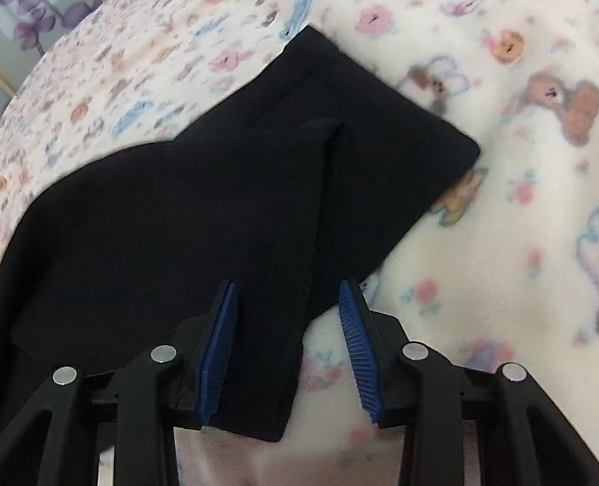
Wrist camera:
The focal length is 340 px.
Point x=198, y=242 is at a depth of 152mm.
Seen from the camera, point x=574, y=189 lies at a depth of 86mm.
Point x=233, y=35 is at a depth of 258mm.
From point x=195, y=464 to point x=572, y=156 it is 181mm.
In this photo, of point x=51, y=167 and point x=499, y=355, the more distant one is point x=51, y=167.
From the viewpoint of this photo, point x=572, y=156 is 90mm away.
